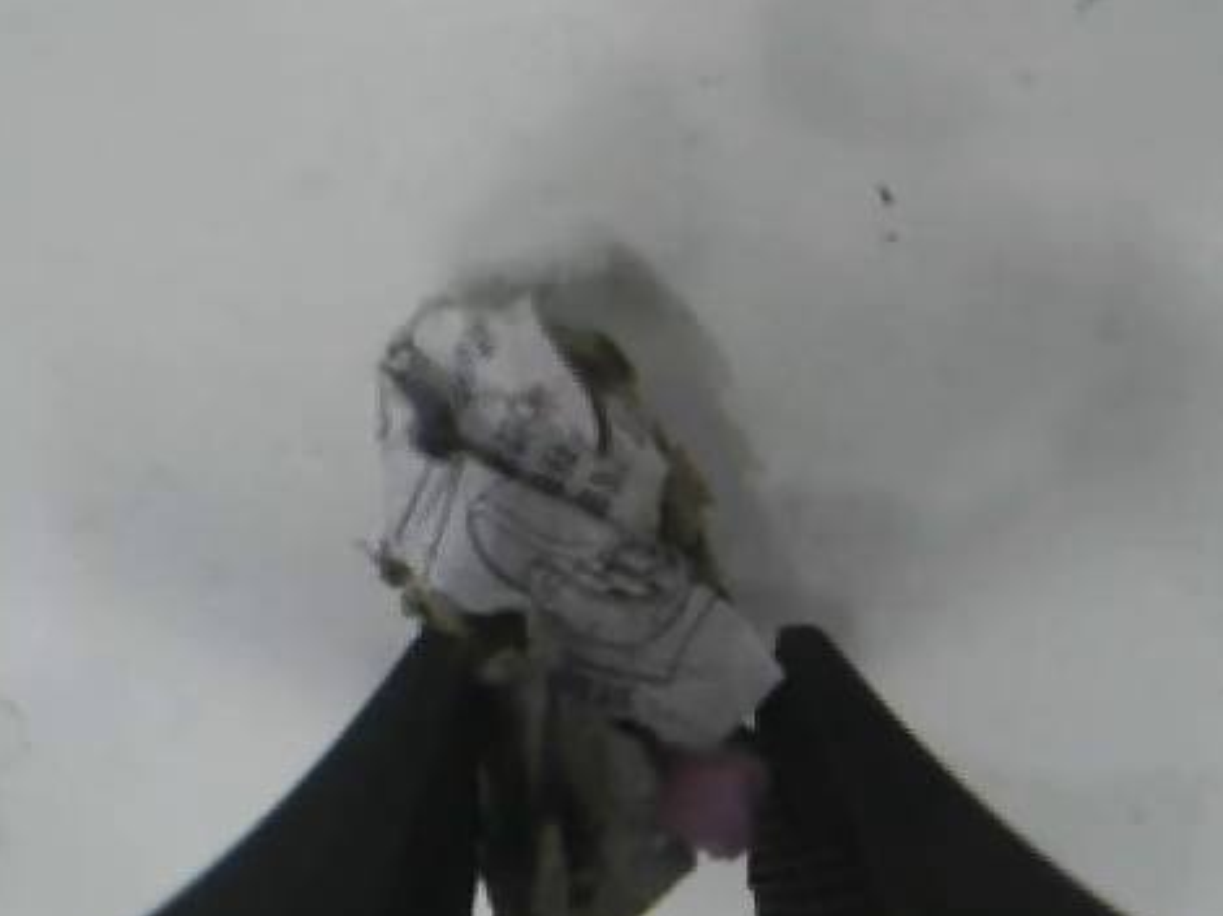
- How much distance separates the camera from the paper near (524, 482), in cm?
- It's 9.9 cm away.
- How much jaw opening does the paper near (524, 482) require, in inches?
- Close to 0.8 in.
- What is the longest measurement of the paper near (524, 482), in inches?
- 1.6 in.
